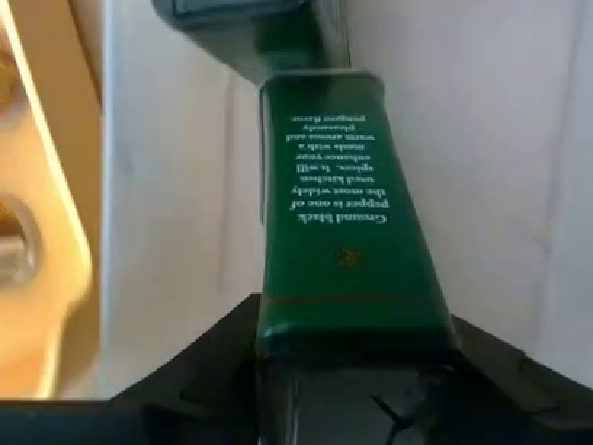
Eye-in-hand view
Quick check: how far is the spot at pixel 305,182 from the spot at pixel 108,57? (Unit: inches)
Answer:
About 4.8 in
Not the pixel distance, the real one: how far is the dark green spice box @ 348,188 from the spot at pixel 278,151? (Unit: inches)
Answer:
About 0.7 in
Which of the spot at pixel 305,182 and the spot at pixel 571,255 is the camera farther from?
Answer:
The spot at pixel 571,255
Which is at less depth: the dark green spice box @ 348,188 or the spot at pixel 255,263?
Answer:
The dark green spice box @ 348,188
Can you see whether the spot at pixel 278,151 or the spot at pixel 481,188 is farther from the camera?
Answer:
The spot at pixel 481,188
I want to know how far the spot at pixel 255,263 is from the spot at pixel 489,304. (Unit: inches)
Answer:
About 3.2 in
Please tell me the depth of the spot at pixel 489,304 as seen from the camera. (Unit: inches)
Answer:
About 6.3 in
